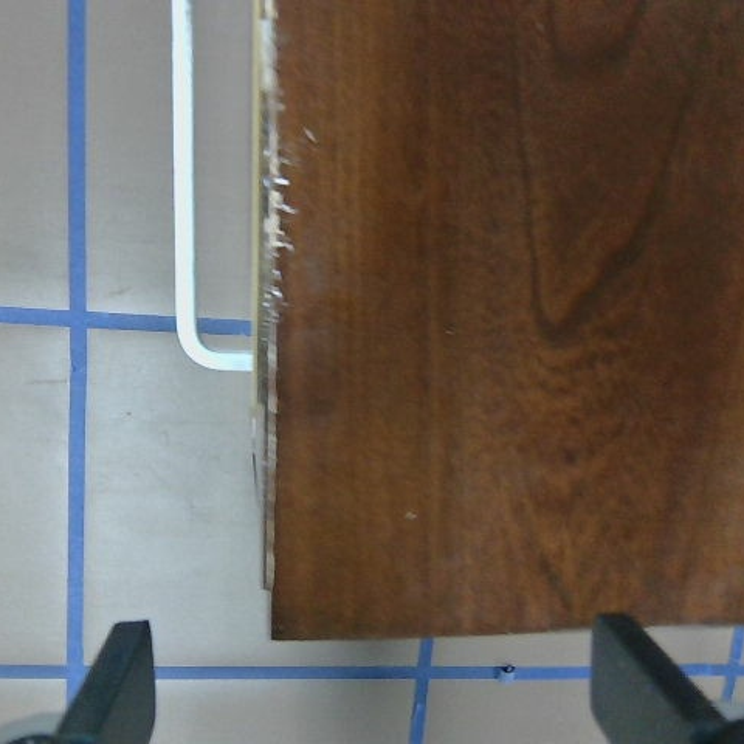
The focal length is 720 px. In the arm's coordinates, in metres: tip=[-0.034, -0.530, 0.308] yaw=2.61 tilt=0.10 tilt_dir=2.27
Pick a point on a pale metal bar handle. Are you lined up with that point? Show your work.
Pale metal bar handle: at (185, 45)
Where the gripper would land: (323, 503)
Gap right in the image ≈ -0.055 m
Gap up in the image ≈ 0.209 m
Image right, in the arm's axes = (cos(yaw), sin(yaw)) = (cos(2.61), sin(2.61)) = (-0.862, 0.507)
Image up, in the arm's axes = (-sin(yaw), cos(yaw)) = (-0.507, -0.862)
Move = gap right × image right + gap up × image up = -0.055 × (-0.862, 0.507) + 0.209 × (-0.507, -0.862) = (-0.059, -0.208) m
Target = tip + move = (-0.034, -0.530) + (-0.059, -0.208) = (-0.093, -0.738) m
Length of the move = √((-0.059)² + (-0.208)²) = 0.216 m
Lined up (within 0.02 m)? 0.216 ≥ 0.02, so no
